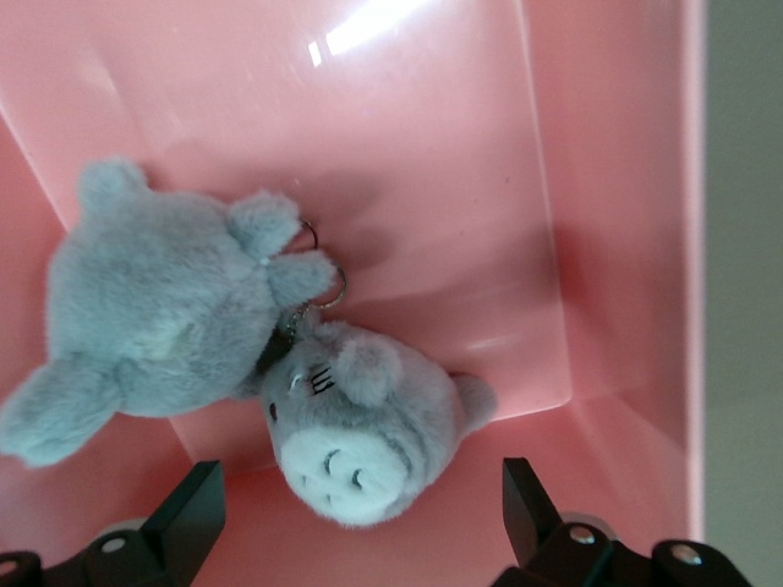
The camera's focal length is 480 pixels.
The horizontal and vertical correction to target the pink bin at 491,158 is 5 cm right and 11 cm up.
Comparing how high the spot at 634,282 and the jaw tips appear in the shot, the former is higher.
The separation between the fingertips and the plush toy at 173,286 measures 9 cm.
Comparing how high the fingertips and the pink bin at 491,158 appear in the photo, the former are lower.
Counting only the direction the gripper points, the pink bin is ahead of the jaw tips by 5 cm.
